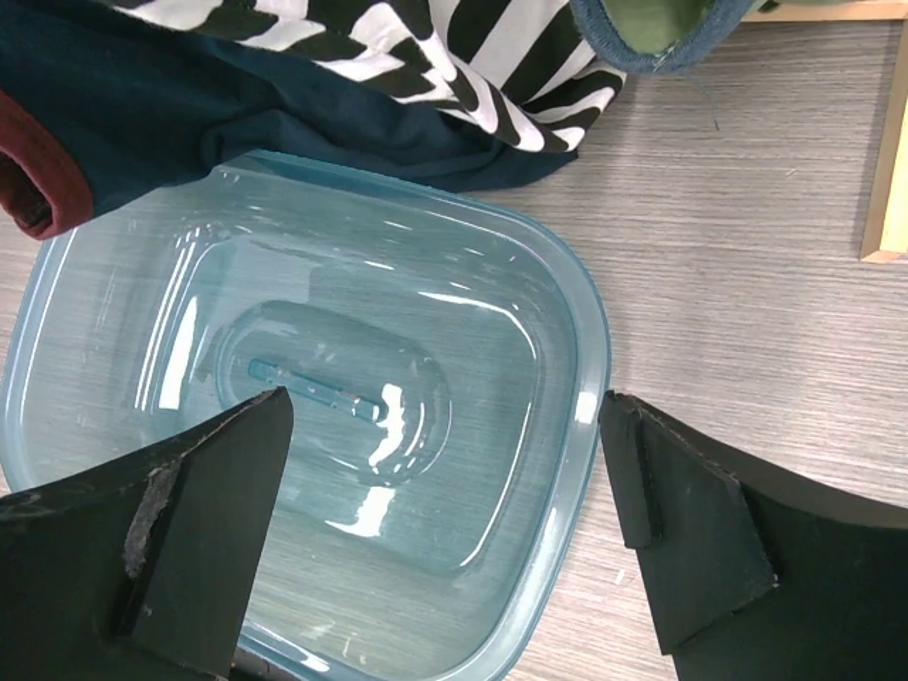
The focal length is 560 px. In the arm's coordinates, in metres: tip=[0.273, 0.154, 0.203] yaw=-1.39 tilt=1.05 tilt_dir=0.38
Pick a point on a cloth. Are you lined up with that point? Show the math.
Cloth: pixel (121, 107)
Spot straight below the gripper: (552, 416)
Offset right in the image ≈ -0.151 m
Offset up in the image ≈ 0.125 m
Image right, in the arm's axes = (cos(yaw), sin(yaw)) = (cos(-1.39), sin(-1.39)) = (0.180, -0.984)
Image up, in the arm's axes = (-sin(yaw), cos(yaw)) = (0.984, 0.180)
Move = offset right × image right + offset up × image up = -0.151 × (0.180, -0.984) + 0.125 × (0.984, 0.180) = (0.096, 0.171) m
Target = tip + move = (0.273, 0.154) + (0.096, 0.171) = (0.369, 0.325) m
Distance to move = √(0.096² + 0.171²) = 0.196 m
Lined up (within 0.02 m)? 0.196 ≥ 0.02, so no
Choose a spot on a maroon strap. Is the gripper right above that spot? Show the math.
Maroon strap: pixel (46, 195)
Spot straight below the gripper: (552, 416)
Offset right in the image ≈ -0.159 m
Offset up in the image ≈ 0.079 m
Image right, in the arm's axes = (cos(yaw), sin(yaw)) = (cos(-1.39), sin(-1.39)) = (0.180, -0.984)
Image up, in the arm's axes = (-sin(yaw), cos(yaw)) = (0.984, 0.180)
Move = offset right × image right + offset up × image up = -0.159 × (0.180, -0.984) + 0.079 × (0.984, 0.180) = (0.049, 0.171) m
Target = tip + move = (0.273, 0.154) + (0.049, 0.171) = (0.322, 0.325) m
Distance to move = √(0.049² + 0.171²) = 0.178 m
Lined up (within 0.02 m)? 0.178 ≥ 0.02, so no
